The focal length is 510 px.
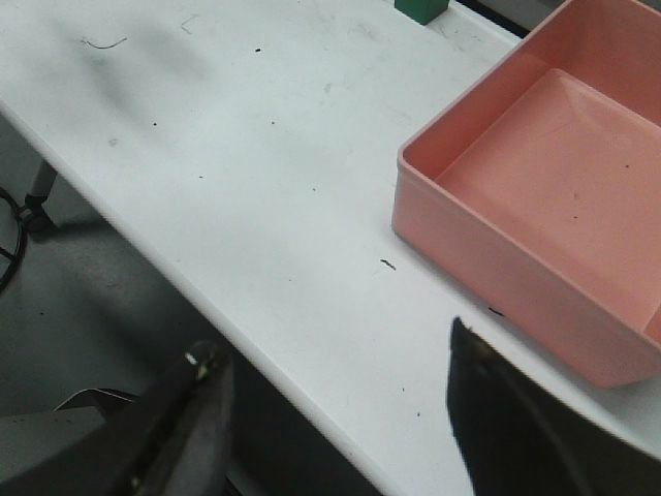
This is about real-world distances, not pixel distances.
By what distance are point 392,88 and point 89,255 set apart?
3.295ft

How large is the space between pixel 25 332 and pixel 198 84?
928 mm

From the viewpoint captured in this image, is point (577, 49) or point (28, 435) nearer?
point (577, 49)

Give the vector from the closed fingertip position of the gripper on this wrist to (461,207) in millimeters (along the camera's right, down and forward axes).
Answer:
(91, -52, 242)

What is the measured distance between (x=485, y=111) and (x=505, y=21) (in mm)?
200

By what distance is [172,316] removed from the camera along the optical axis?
1.206 metres

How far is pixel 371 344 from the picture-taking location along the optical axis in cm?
41.0

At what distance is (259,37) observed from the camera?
22.84 inches

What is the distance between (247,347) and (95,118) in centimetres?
28.3

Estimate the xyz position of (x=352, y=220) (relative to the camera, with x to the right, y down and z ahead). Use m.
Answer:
(0.023, -0.014, 0.468)

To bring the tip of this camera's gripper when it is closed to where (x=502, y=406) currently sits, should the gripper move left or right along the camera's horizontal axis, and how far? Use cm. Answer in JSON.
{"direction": "right", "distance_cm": 2.5}

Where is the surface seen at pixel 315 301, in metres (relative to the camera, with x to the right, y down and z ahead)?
(-0.010, 0.055, 0.426)

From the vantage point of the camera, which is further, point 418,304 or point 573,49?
point 573,49

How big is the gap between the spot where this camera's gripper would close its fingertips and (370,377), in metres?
0.293

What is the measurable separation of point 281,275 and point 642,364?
10.65 inches

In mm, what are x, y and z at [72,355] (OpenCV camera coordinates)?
(-573, 270, 1154)

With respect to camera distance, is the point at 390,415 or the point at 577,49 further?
the point at 577,49

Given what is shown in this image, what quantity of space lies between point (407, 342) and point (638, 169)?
0.303 m

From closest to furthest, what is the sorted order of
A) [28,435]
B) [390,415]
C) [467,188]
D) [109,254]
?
[390,415] < [467,188] < [28,435] < [109,254]

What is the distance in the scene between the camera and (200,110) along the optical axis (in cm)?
52.2

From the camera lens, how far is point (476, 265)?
15.71 inches

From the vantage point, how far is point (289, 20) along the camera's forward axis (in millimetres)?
597

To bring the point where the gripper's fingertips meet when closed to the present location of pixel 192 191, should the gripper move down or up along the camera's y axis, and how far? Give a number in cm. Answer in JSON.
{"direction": "up", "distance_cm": 7.3}

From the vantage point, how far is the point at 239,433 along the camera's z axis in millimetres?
1096

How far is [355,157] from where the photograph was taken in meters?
0.505

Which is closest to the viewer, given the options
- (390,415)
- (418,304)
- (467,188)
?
(390,415)

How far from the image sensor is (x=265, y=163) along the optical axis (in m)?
0.495
